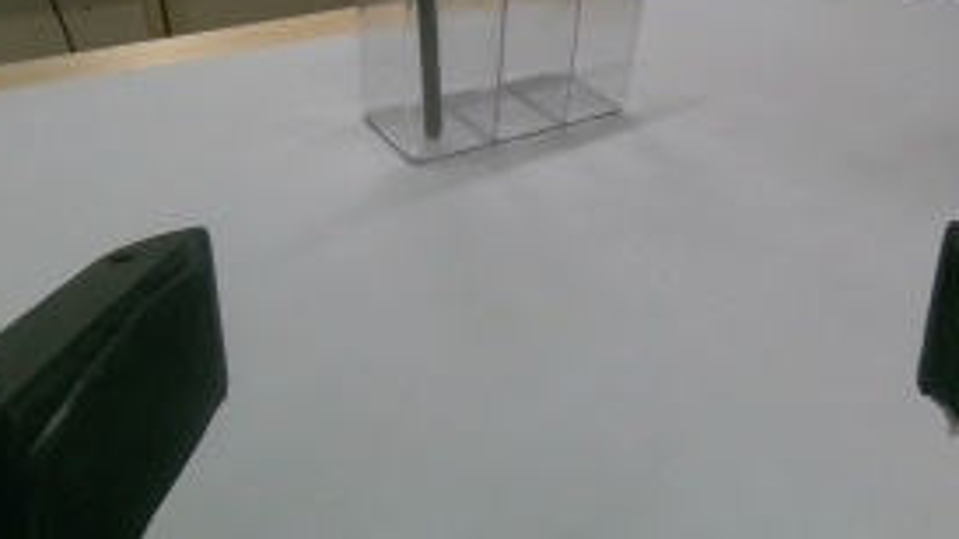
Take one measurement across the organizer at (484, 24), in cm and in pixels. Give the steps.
Real span ≈ 13.1 cm
Opposite edges: (361, 32), (637, 16)
Span in pixels = √((637 - 361)² + (32 - 16)²) = 276 px
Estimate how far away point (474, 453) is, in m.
0.210
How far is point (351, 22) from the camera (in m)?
0.547
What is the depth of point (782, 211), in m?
0.325
